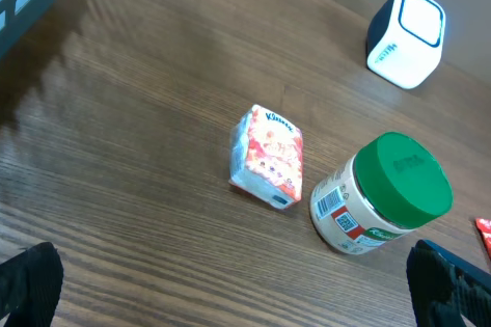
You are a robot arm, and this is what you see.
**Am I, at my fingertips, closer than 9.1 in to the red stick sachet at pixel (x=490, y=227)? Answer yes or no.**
no

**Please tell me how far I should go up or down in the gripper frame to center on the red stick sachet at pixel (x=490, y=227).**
down by 6.9 in

